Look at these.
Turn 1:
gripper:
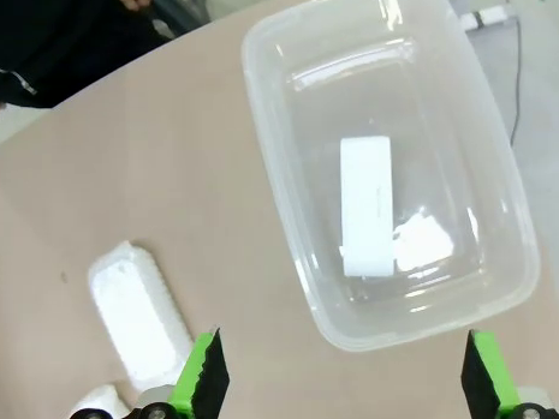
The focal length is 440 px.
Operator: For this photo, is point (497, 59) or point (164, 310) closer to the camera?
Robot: Point (164, 310).
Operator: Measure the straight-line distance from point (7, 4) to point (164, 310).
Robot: 455 millimeters.
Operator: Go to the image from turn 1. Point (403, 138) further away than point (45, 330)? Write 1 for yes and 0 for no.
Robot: 0
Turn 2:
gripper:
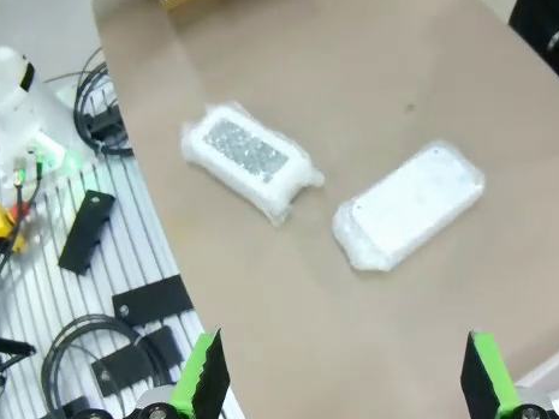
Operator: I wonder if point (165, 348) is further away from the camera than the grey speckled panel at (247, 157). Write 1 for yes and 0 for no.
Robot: 1
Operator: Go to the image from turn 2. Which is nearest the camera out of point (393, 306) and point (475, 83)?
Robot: Point (393, 306).
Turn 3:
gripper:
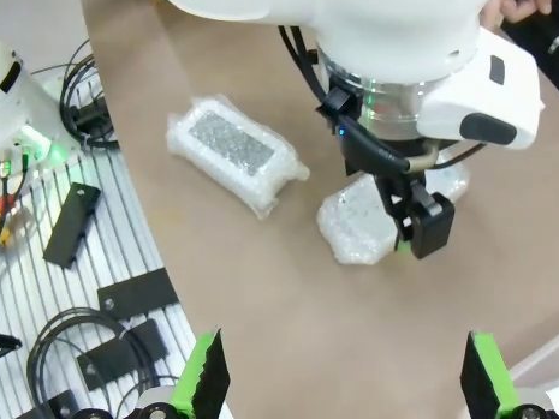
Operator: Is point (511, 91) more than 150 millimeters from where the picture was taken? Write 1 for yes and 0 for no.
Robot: 1
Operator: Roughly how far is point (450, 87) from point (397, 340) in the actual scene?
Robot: 315 millimeters.
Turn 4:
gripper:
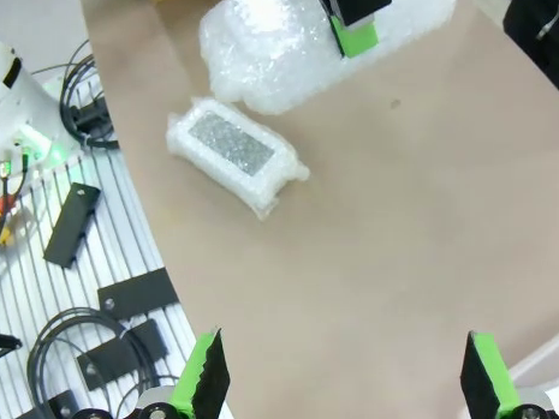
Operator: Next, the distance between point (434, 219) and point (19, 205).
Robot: 723 millimeters.
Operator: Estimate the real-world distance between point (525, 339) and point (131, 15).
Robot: 833 millimeters.
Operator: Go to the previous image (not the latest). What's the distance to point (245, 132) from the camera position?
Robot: 524 millimeters.
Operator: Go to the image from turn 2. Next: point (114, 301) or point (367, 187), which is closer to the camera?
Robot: Point (367, 187).
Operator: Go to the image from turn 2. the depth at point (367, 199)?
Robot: 489 millimeters.
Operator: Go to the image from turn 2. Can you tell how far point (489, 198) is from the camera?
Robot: 475 millimeters.
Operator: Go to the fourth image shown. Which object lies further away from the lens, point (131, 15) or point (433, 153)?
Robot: Point (131, 15).
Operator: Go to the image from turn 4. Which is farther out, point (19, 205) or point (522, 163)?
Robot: Point (19, 205).
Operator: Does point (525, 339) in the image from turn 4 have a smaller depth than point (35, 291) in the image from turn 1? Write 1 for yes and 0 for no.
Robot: 1
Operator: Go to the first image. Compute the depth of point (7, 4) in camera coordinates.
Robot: 454 millimeters.
